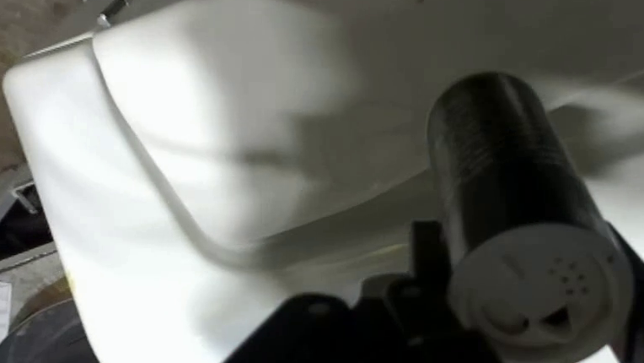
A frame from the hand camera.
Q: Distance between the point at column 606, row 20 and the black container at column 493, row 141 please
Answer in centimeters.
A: Approximately 17.3cm
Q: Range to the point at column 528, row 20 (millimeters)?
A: Approximately 294mm
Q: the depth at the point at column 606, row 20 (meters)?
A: Approximately 0.286m
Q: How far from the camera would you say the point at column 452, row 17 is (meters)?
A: Approximately 0.300m
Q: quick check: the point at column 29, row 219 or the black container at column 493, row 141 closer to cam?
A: The black container at column 493, row 141
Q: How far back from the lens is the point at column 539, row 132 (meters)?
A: Approximately 0.161m
